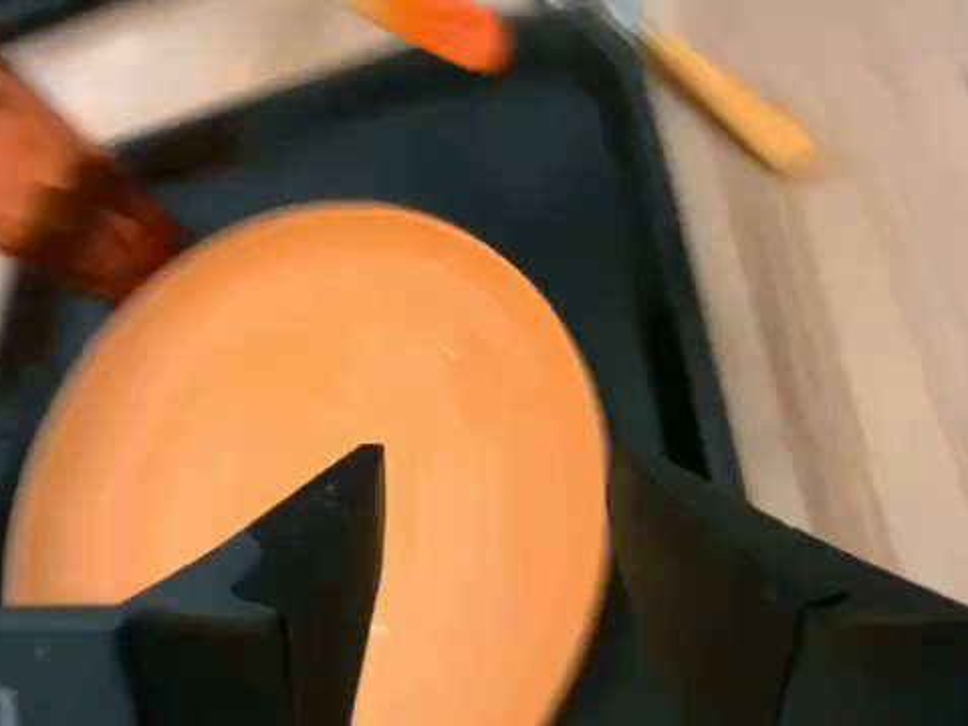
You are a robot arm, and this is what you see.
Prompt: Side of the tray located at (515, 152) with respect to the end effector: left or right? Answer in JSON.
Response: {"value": "right"}

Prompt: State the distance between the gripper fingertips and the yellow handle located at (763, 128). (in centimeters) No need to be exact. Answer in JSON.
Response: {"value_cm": 23}

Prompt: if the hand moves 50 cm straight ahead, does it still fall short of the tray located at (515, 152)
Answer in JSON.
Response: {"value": false}

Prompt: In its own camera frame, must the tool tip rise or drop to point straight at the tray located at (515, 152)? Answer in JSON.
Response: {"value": "up"}

